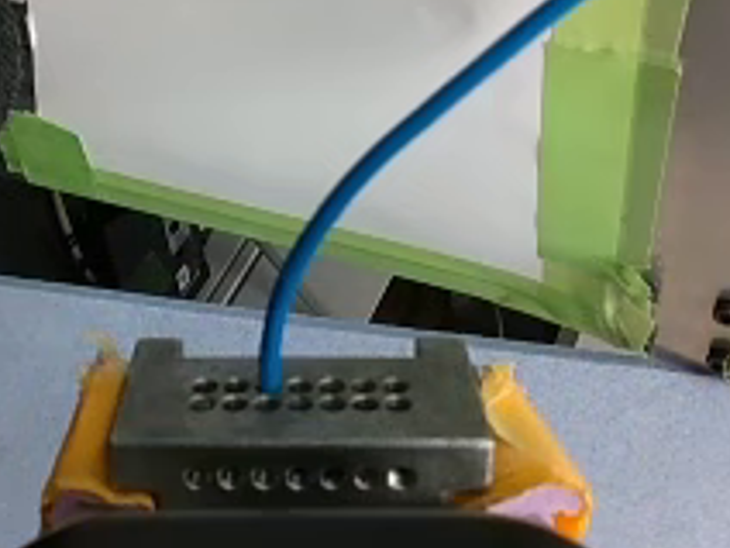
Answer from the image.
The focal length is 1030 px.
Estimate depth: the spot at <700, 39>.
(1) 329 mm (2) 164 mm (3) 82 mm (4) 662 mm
(1) 329 mm
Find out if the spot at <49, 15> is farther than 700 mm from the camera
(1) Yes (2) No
(2) No
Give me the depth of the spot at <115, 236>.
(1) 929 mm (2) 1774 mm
(1) 929 mm
